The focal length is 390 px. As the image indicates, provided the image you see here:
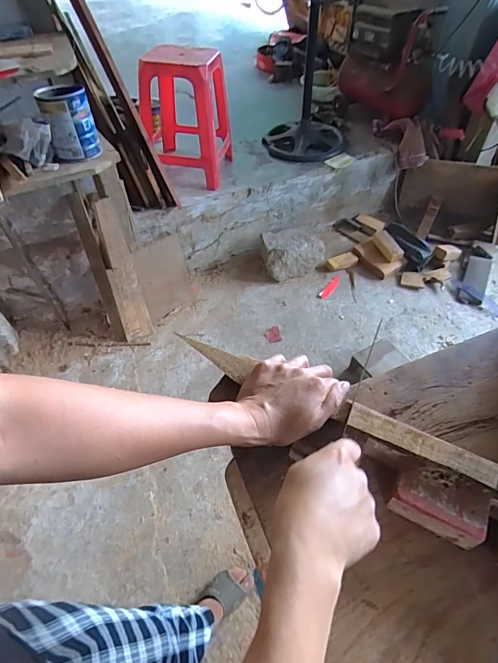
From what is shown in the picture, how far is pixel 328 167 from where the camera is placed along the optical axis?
183.7 centimetres

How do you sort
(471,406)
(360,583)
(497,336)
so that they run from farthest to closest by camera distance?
(497,336)
(471,406)
(360,583)

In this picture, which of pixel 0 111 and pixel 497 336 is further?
pixel 0 111

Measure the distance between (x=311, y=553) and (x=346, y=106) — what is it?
7.831 feet

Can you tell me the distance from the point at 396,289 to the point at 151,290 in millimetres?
1097

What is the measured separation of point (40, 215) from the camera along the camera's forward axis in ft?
4.66

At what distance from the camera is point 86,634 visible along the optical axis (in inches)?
18.60

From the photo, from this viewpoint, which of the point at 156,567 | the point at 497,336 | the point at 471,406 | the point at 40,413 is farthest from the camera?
the point at 156,567

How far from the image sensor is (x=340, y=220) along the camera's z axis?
6.737ft

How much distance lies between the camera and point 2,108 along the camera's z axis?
3.597ft

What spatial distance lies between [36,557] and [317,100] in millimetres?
2455

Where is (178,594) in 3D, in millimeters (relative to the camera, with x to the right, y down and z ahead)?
(-190, 713, 1048)

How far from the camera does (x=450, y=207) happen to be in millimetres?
1988

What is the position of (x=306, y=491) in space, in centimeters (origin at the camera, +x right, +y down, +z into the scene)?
(4.6, 12.7, 30.6)

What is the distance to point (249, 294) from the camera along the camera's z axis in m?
1.77

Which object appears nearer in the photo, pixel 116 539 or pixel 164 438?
pixel 164 438

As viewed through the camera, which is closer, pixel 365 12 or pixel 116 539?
pixel 116 539

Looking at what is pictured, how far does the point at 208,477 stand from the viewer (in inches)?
49.53

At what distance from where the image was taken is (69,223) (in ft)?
4.82

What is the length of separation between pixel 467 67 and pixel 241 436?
205.4 cm

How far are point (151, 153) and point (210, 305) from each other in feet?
2.13

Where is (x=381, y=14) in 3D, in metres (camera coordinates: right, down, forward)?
(0.610, -1.463, 1.784)

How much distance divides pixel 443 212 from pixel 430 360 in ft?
5.88
